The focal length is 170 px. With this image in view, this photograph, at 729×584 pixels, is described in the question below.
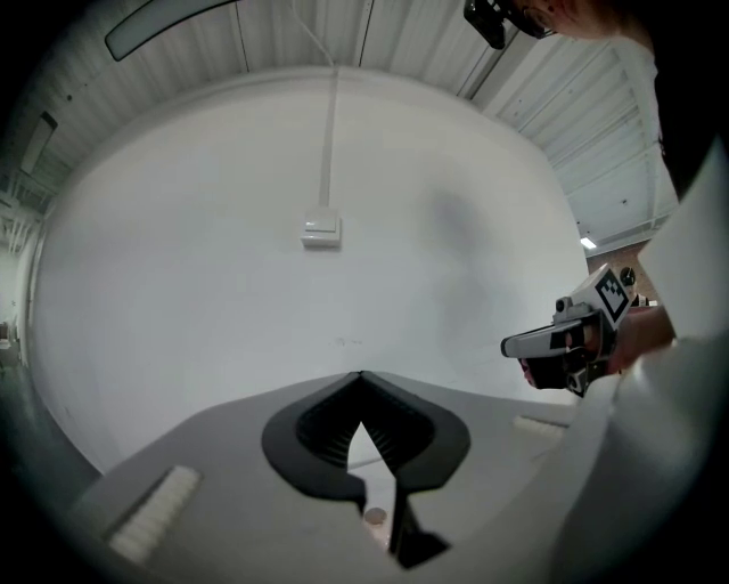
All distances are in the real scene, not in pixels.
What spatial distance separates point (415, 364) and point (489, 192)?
70.9cm

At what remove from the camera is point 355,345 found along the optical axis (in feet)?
1.244

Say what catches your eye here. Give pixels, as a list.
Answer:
- bottle (376, 516)

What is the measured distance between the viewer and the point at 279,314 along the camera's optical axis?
0.357 metres

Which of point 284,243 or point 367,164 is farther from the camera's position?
point 367,164

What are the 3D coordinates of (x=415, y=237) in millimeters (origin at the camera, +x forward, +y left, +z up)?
(444, -136, 143)

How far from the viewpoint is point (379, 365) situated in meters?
0.382

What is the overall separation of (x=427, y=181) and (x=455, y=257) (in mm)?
263

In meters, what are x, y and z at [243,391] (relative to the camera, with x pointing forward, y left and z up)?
(0.314, 0.280, -0.233)

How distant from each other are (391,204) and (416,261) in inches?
6.87

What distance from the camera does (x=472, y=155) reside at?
57.3cm

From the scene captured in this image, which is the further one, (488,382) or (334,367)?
(488,382)

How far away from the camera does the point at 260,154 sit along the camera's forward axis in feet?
1.297

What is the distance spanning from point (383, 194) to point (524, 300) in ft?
2.065

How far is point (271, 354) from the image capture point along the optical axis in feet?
1.118

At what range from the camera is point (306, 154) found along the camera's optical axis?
0.422 m

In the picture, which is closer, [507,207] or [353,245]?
[353,245]

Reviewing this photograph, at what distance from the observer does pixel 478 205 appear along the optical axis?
520 millimetres
